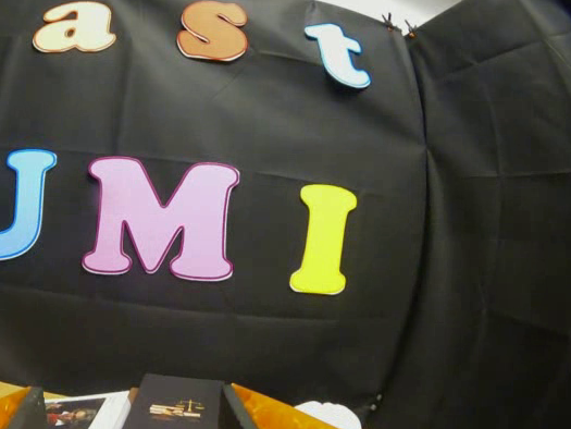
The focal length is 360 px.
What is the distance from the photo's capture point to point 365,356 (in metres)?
0.985

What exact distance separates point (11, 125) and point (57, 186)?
24.0cm

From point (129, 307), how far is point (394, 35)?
1.382 m

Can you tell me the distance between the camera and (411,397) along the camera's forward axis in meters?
0.935

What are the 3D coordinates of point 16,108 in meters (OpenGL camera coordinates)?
(-0.651, 0.345, -0.692)

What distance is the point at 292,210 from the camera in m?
0.923

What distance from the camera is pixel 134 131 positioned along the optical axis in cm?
79.8

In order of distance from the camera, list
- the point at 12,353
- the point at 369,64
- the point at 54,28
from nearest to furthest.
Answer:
1. the point at 12,353
2. the point at 54,28
3. the point at 369,64

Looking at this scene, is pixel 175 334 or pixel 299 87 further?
pixel 299 87

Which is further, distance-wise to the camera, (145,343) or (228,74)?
(228,74)

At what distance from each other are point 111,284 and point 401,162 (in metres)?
0.917

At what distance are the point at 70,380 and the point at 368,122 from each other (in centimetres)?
116.8

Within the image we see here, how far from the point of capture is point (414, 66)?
3.766 ft

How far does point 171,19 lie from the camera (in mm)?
865

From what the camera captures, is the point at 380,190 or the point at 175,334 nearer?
the point at 175,334

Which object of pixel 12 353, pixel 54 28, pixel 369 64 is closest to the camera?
pixel 12 353

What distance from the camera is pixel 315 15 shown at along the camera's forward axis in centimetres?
103.8

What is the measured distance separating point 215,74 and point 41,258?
71.4 centimetres

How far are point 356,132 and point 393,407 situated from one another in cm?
95.6

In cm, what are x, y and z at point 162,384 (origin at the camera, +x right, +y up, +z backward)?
(-20.6, -36.8, -56.9)

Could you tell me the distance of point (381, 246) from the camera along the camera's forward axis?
1.013 m

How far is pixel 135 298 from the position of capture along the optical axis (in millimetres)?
768

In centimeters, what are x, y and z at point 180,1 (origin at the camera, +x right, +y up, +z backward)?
(-23.2, 74.8, -87.8)
